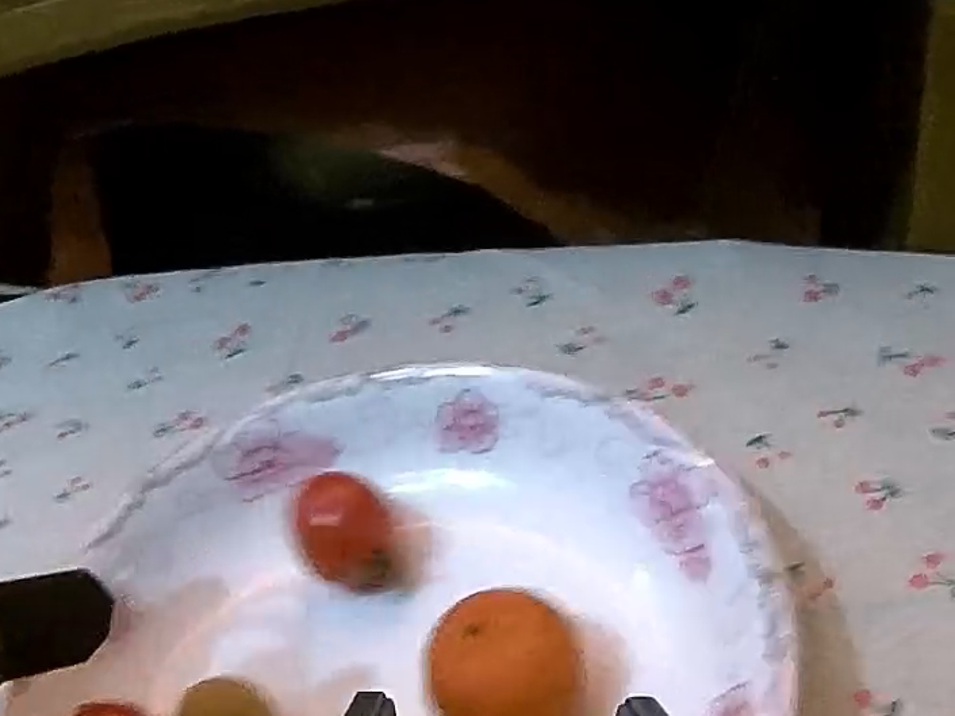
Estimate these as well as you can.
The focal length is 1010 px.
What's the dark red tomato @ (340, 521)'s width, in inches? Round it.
Around 1 inch
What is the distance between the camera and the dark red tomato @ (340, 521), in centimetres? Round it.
Around 24 centimetres
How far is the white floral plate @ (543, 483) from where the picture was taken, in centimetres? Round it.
Around 26 centimetres
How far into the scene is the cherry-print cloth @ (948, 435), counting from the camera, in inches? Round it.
Around 11 inches
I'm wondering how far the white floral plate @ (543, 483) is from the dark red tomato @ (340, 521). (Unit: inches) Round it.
Around 2 inches
